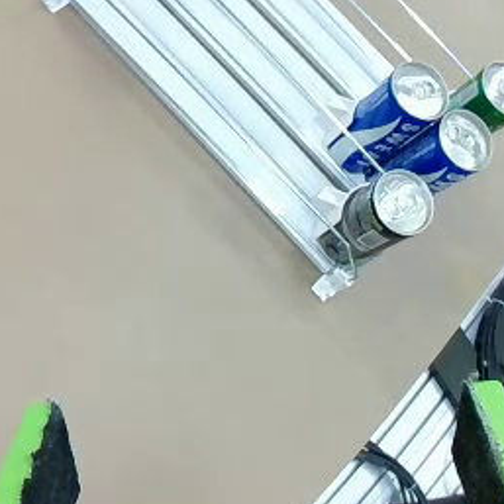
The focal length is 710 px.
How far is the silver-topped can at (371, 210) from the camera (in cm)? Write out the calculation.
Physical span ≈ 4.9 cm
Opposite edges: (362, 188), (387, 245)
Span in the image = √((387 − 362)² + (245 − 188)²) = 62 px
Distance from the camera = focal length × physical span / span in the image = 710 × 4.9 / 62 = 56.1 cm
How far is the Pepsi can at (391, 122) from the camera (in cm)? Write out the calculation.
Physical span ≈ 4.8 cm
Opposite edges: (368, 97), (408, 140)
Span in the image = √((408 − 368)² + (140 − 97)²) = 59 px
Distance from the camera = focal length × physical span / span in the image = 710 × 4.8 / 59 = 57.8 cm
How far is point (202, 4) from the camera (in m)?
0.667
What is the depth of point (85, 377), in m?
0.556
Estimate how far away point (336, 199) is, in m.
0.644
